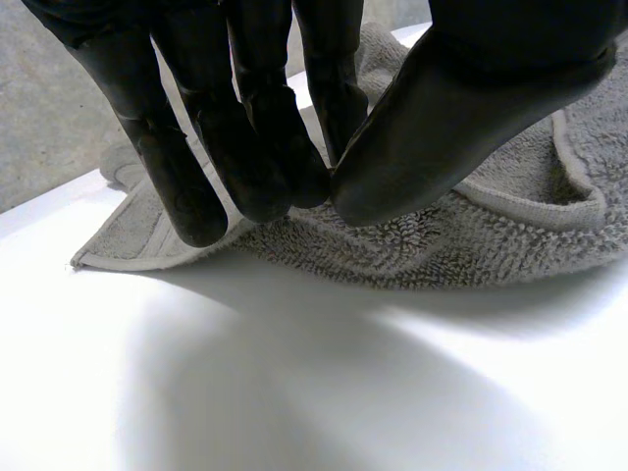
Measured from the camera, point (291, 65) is 78.5 centimeters away.
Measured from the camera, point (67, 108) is 55.4 centimeters away.
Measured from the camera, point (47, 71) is 53.0 centimeters away.
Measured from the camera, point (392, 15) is 94.0 centimeters away.
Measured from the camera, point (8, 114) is 51.4 centimeters away.
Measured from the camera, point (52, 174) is 56.0 centimeters away.
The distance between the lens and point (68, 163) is 57.0 centimeters.
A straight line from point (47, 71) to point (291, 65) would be 43.0 centimeters long.
